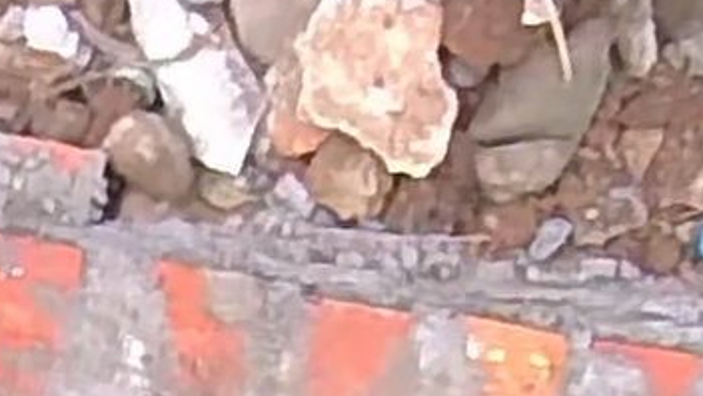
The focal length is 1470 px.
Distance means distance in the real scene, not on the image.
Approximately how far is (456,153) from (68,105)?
0.266 metres

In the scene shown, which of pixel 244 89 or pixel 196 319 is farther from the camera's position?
pixel 244 89

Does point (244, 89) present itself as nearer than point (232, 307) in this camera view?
No

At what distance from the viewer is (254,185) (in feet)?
3.326

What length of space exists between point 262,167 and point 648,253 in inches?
10.66

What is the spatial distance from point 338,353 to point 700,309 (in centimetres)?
25.9

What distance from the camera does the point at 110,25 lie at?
1007 millimetres

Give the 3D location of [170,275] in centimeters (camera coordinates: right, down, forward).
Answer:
(-11.3, 4.8, 91.7)

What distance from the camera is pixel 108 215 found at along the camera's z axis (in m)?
0.983

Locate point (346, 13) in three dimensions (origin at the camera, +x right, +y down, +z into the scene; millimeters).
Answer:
(-4, -118, 952)

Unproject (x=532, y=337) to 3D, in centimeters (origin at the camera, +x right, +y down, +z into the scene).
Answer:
(11.6, 9.0, 96.1)

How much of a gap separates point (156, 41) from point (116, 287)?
0.618ft

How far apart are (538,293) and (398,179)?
0.394 ft

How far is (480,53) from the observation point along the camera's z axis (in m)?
0.974

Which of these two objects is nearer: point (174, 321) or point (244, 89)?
point (174, 321)

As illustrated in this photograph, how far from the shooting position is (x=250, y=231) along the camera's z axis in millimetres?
982

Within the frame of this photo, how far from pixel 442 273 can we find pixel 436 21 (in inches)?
6.62

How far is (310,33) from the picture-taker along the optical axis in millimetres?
948

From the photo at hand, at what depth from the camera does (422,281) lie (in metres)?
0.989

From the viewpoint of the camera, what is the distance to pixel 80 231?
941 millimetres

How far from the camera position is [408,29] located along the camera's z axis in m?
0.964
